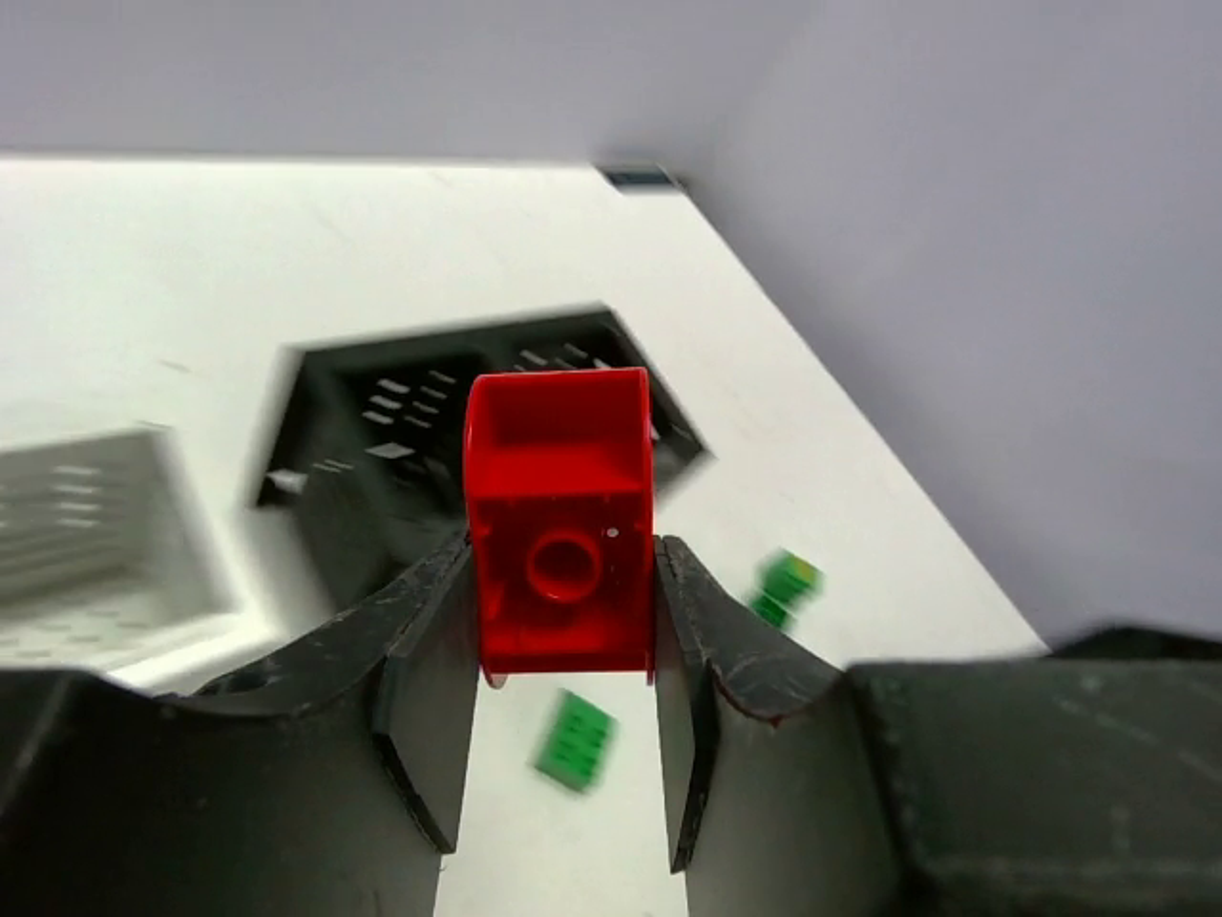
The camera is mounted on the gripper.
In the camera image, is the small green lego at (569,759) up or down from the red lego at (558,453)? down
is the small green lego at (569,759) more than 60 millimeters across No
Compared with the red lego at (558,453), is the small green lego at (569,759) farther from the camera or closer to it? farther
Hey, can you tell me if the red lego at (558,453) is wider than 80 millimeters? No
